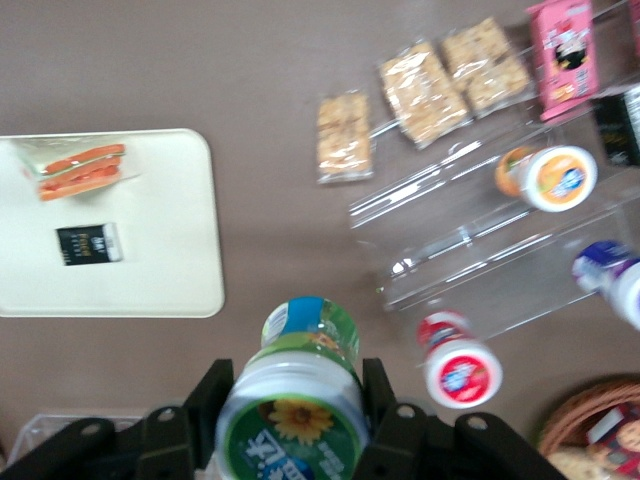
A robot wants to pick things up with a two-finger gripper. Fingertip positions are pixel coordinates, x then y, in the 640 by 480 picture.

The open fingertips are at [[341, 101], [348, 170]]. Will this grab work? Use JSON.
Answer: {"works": false, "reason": "finger_hits_object"}

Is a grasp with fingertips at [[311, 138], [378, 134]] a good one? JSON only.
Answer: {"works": true}

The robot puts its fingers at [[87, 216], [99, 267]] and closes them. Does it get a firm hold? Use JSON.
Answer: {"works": true}

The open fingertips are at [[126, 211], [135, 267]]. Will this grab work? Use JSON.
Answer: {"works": false, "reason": "misses"}

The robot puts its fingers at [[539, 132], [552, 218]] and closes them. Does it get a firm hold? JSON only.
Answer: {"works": true}

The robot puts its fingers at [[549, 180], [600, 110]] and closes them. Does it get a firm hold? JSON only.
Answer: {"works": false, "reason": "finger_hits_object"}

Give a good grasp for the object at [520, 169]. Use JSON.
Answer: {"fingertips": [[534, 217], [555, 135]]}

